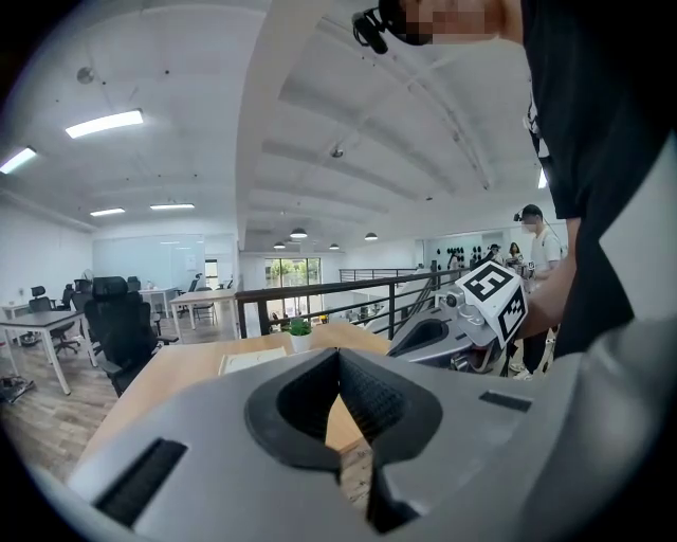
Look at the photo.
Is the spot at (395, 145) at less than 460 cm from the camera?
yes
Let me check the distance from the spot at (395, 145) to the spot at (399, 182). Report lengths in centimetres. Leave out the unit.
191.4
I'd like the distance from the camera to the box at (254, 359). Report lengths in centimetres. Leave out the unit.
52.7
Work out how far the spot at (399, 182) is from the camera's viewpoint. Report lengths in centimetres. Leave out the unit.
455.0
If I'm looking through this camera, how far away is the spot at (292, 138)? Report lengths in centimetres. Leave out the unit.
265.6
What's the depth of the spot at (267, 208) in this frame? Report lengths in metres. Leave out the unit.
5.412
